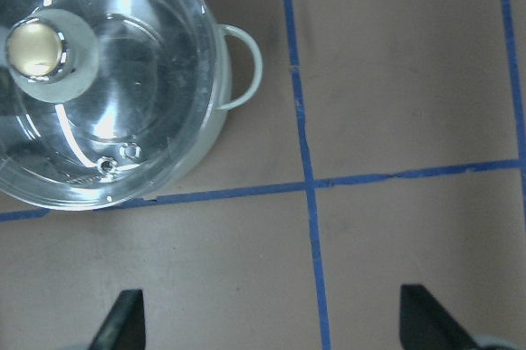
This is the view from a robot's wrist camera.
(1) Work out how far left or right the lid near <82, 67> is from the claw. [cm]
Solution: 12.4 cm left
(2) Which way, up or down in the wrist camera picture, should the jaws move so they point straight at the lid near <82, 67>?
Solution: up
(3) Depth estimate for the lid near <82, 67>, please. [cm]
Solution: 30.1 cm
